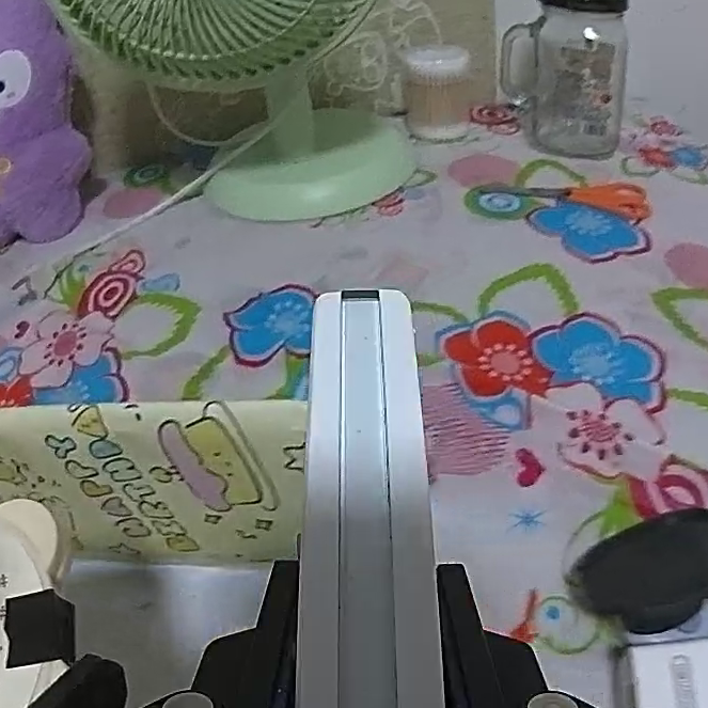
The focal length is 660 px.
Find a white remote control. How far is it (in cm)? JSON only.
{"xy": [365, 627], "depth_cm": 8.9}
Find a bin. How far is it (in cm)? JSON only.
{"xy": [116, 456], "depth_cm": 21.2}
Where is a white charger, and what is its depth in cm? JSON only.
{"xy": [687, 685], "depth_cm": 19.2}
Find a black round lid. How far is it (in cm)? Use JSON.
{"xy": [666, 557], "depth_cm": 22.7}
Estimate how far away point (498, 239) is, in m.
0.414
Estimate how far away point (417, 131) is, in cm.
52.8
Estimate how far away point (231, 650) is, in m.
0.091
